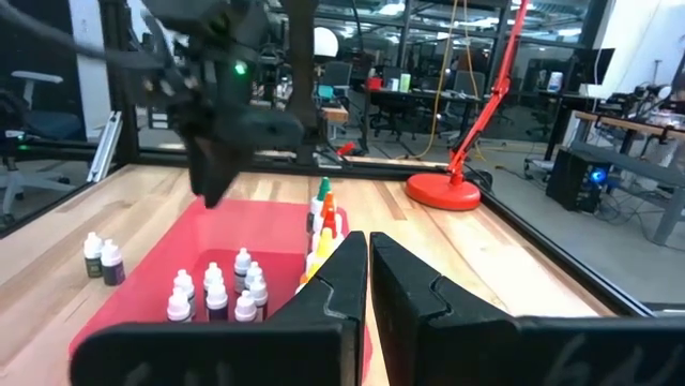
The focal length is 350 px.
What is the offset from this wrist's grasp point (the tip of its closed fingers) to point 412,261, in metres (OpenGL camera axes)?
(0.006, 0.003, 0.026)

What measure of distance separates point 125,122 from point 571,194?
11.299 feet

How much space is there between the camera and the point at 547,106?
4.157m

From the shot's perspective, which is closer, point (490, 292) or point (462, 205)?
point (490, 292)

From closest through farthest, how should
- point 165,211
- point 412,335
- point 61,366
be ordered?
1. point 412,335
2. point 61,366
3. point 165,211

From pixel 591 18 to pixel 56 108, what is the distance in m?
5.396

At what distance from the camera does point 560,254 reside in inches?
19.59

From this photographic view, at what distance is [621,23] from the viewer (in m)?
3.431

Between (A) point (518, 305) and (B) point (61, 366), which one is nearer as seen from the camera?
(B) point (61, 366)

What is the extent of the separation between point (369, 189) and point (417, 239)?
8.50 inches

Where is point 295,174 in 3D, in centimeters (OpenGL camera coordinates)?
(-10.0, 4.3, -76.8)

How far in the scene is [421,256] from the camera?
19.09 inches

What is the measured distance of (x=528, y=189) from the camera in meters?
3.478

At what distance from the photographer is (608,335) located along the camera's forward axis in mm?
35

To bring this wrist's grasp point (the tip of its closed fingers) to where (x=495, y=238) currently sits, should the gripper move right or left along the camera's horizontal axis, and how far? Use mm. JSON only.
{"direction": "right", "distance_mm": 238}

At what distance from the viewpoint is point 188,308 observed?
0.989 feet

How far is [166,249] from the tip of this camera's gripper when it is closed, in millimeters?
299

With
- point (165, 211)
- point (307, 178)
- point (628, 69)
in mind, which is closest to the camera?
point (165, 211)

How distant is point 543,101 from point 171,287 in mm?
4766

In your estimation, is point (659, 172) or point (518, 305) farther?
point (659, 172)

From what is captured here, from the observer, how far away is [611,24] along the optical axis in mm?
3484

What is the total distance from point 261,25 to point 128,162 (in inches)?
22.63

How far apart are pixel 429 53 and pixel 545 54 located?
4.552ft

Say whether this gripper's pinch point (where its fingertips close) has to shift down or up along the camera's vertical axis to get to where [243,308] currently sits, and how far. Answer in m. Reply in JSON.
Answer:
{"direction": "down", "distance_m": 0.079}

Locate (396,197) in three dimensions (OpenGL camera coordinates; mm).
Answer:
(109, -7, -693)

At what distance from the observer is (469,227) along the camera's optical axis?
0.590 meters

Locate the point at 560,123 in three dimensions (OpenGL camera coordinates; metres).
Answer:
(2.401, 0.769, -3.794)
